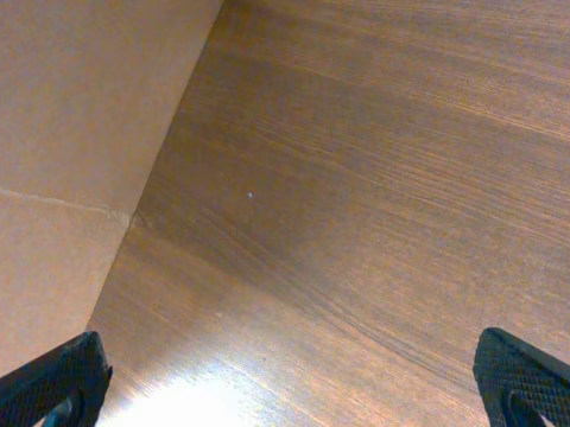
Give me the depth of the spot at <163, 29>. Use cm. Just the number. 50.2
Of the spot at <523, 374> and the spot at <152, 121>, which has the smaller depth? spot at <523, 374>
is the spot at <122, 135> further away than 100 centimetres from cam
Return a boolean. False
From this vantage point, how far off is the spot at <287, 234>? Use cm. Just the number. 47.6
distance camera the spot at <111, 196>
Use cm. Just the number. 53.1
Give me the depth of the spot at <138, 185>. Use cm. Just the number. 56.4
